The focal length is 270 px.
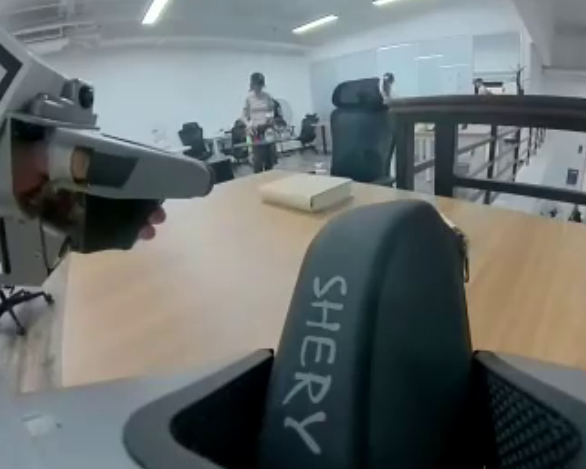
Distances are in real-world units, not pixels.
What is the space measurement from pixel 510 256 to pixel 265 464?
0.441 m

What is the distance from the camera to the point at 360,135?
153.4 cm

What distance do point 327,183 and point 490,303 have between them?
0.526m

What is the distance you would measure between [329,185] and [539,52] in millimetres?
4941

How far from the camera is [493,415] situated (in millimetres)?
67

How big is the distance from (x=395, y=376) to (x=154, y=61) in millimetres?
6224

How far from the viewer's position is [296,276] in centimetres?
42.5

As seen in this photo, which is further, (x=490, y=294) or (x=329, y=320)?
(x=490, y=294)

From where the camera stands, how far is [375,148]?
1479mm

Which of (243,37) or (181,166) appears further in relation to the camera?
(243,37)

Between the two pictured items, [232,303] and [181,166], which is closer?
[181,166]

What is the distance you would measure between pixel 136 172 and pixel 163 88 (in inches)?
235.42

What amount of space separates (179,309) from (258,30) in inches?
257.14

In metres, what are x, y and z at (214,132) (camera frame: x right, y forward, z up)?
(-1.688, 5.633, 2.070)

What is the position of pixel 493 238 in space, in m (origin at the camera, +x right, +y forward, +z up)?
(0.352, 0.398, -0.011)

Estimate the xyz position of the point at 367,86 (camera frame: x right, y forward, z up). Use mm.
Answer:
(388, 1394, 848)

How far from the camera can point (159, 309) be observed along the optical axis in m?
0.404

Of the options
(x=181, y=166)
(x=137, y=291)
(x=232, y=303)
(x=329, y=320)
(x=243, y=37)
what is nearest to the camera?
(x=329, y=320)

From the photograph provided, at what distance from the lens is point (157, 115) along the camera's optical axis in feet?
16.513

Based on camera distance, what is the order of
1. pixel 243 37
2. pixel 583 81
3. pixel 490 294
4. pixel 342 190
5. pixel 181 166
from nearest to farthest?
pixel 181 166, pixel 490 294, pixel 342 190, pixel 583 81, pixel 243 37

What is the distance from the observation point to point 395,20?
149.99 inches

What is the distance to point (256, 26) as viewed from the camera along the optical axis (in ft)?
16.788

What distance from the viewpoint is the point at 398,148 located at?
31.42 inches
